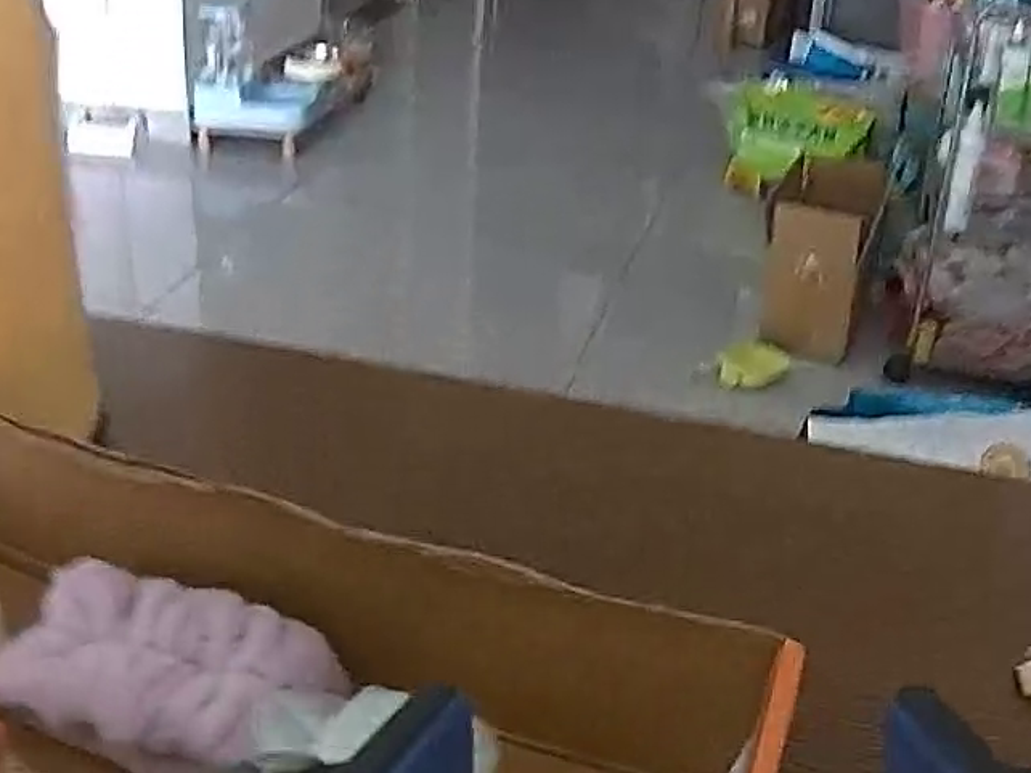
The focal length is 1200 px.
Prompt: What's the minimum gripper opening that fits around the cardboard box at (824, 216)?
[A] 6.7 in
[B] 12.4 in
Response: [A] 6.7 in

